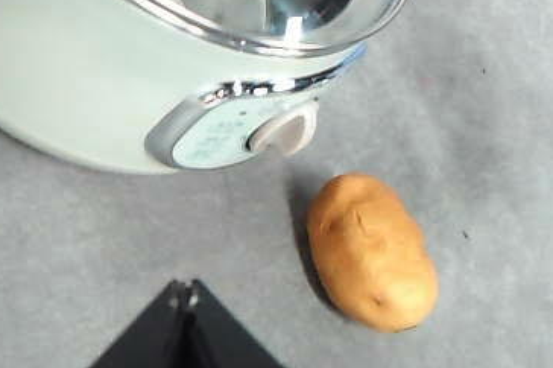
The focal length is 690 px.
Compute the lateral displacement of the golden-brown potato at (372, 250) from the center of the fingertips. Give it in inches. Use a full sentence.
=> Seen from the wrist camera, the golden-brown potato at (372, 250) is offset from the fingertips by 4.1in to the right.
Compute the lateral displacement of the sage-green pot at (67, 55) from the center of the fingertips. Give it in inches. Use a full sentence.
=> Seen from the wrist camera, the sage-green pot at (67, 55) is offset from the fingertips by 1.9in to the left.
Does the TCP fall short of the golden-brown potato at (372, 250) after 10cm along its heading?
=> Yes.
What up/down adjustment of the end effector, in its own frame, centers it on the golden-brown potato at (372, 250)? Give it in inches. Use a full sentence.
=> For the arm to point straight at the golden-brown potato at (372, 250), its up/down shift in the gripper's own frame is 4.2in down.
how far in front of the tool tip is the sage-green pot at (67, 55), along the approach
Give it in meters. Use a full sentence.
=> The fingertips would draw level with the sage-green pot at (67, 55) after a forward move of 0.166m.
